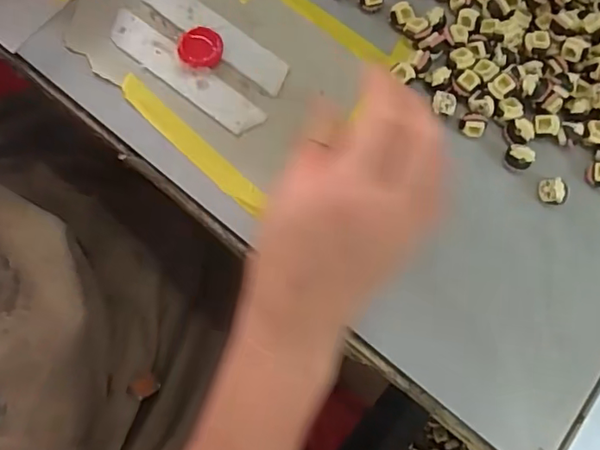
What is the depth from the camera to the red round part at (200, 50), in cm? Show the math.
Edge pixels: (176, 48), (223, 47)
True size across the line of sight ≈ 3.0 cm
Apparent size = √((223 - 176)² + (48 - 47)²) = 47 px
Focal length ≈ 540 px
Depth = focal length × true size / apparent size = 540 × 3.0 / 47 = 34.5 cm
